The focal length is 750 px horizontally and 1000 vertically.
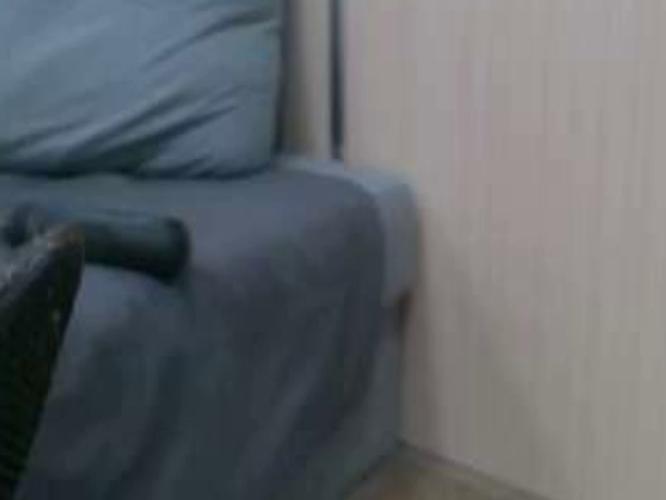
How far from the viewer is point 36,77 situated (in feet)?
3.04

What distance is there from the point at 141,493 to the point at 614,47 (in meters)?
0.58

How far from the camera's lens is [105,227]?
2.147 feet

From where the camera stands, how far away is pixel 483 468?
1.00 metres

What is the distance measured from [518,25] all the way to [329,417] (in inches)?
15.70

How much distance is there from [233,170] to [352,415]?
0.27 m

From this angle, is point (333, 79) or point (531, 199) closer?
point (531, 199)

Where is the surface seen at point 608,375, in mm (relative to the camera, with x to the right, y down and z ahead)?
(321, 110, 871)

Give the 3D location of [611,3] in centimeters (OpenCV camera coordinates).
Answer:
(29.7, -19.6, 78.7)

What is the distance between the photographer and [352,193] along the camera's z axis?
0.89 meters

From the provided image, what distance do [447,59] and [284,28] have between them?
0.856 feet

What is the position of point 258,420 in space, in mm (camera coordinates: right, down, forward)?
(-71, 122, 721)

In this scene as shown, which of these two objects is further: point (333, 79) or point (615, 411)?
point (333, 79)

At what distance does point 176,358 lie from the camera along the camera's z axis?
631mm

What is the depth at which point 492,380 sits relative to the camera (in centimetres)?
96.6

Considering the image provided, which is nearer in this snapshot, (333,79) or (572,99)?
(572,99)

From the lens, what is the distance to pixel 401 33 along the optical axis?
94.9cm

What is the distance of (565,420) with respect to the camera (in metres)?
0.92

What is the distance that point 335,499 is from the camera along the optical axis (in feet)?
3.08

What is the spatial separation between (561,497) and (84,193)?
64.1 centimetres

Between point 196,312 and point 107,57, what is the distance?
1.248 ft
